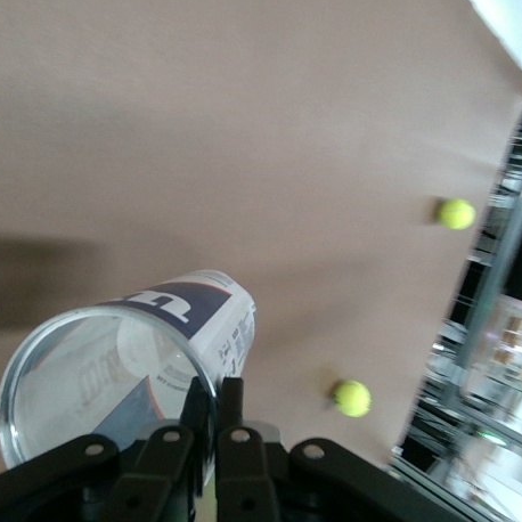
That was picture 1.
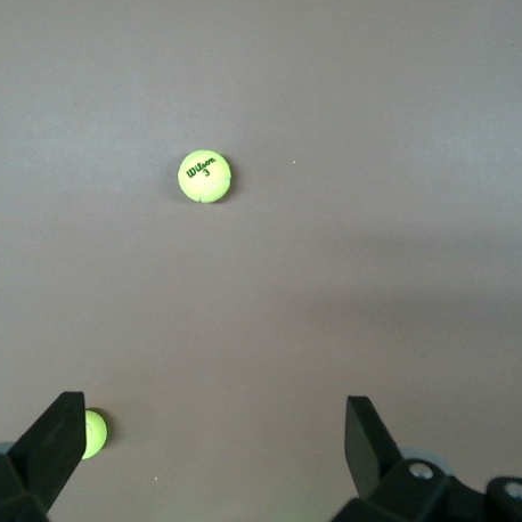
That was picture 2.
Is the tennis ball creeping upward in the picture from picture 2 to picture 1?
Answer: No
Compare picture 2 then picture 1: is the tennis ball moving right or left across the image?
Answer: Right
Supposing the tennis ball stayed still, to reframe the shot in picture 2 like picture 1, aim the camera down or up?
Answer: Up
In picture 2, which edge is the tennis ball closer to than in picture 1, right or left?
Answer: Left
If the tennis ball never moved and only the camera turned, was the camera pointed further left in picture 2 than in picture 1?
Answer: No
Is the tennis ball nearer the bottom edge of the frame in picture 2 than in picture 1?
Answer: No
